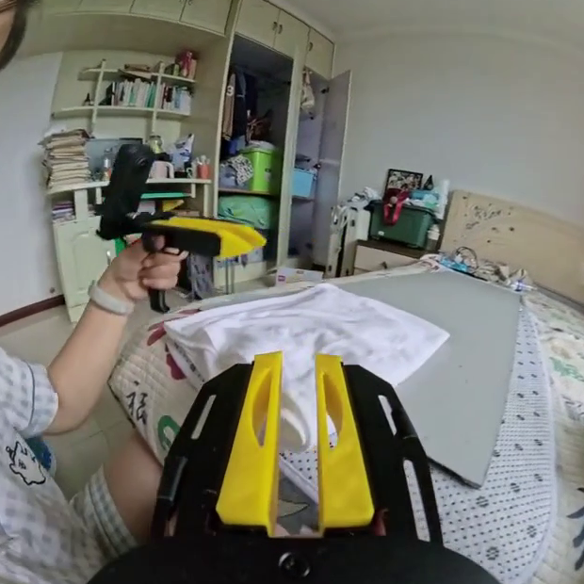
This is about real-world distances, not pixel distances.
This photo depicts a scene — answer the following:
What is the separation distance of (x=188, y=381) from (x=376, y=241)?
2713 mm

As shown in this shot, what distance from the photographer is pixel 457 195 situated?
2531 millimetres

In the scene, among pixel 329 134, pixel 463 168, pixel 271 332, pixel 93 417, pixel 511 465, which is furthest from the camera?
pixel 329 134

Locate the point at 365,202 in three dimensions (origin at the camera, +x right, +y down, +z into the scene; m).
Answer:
(0.759, -0.969, 2.757)

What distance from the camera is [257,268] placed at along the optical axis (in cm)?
321.3

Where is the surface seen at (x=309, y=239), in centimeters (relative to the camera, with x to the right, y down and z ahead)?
(25.0, -76.5, 388.8)

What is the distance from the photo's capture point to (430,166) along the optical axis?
2695 mm

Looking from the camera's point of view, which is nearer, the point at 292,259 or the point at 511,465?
the point at 511,465

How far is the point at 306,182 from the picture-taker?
3.54 meters

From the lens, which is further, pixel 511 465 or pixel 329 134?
pixel 329 134

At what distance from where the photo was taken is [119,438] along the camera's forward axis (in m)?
0.81

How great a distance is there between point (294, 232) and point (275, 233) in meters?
0.59

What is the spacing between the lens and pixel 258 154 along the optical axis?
9.482ft

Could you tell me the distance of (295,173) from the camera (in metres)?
3.33

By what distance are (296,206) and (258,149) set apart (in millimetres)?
1038

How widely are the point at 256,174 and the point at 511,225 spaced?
9.059ft

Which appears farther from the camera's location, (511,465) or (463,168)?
(463,168)

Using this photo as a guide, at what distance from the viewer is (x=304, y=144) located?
11.410 feet

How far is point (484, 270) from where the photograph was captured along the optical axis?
1904 millimetres

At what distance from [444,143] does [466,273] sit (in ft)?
5.57

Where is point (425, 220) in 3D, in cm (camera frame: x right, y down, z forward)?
(131.9, -77.2, 250.2)

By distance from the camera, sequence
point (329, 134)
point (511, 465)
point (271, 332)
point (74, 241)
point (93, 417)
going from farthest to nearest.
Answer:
point (329, 134) → point (74, 241) → point (93, 417) → point (271, 332) → point (511, 465)

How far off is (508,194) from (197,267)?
10.408 ft
